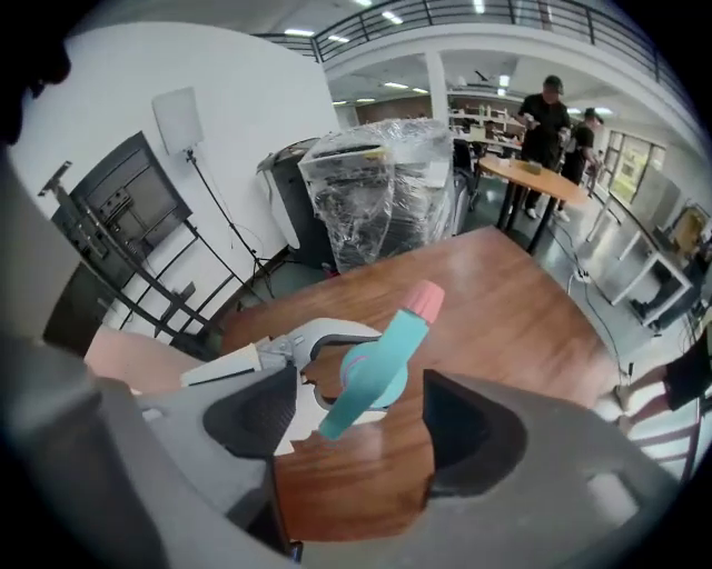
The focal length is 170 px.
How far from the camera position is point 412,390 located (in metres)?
0.27

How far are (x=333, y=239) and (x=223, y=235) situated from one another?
3.359 ft

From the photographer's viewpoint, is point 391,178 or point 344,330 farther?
point 391,178

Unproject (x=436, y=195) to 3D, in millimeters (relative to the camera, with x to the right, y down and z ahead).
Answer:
(289, -329, 534)

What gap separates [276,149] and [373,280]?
1652 mm

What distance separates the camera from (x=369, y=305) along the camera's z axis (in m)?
0.41

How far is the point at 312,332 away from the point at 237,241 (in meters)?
1.51

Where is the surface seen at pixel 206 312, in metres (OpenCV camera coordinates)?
(-1.389, 0.253, 1.235)

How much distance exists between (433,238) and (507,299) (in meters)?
0.41

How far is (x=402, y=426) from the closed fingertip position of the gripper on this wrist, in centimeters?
24.2

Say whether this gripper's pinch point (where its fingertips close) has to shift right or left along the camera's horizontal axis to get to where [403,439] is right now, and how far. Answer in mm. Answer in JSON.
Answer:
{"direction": "right", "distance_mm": 85}

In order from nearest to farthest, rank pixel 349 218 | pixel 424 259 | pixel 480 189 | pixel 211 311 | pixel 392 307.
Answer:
pixel 392 307 < pixel 424 259 < pixel 349 218 < pixel 211 311 < pixel 480 189

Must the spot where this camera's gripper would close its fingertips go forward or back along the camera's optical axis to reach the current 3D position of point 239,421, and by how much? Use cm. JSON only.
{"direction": "back", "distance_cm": 6.3}

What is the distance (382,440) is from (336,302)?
31.5 centimetres

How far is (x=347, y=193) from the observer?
0.54 meters

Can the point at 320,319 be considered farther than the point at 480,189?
No

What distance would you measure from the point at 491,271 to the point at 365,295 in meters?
0.35

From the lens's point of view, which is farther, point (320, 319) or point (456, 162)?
point (456, 162)

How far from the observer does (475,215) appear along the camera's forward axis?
1.65 m

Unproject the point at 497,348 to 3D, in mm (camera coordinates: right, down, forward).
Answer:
(288, 129, 273)

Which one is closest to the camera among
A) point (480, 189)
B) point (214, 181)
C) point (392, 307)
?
point (392, 307)

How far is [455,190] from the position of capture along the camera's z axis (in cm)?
102.5

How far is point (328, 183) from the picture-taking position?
0.54 meters

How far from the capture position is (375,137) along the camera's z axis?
41.8cm

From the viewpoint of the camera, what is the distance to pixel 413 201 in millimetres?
517

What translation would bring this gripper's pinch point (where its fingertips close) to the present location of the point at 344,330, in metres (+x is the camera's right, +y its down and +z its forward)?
(-0.007, -0.002, 0.079)

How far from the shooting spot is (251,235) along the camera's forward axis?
1.34m
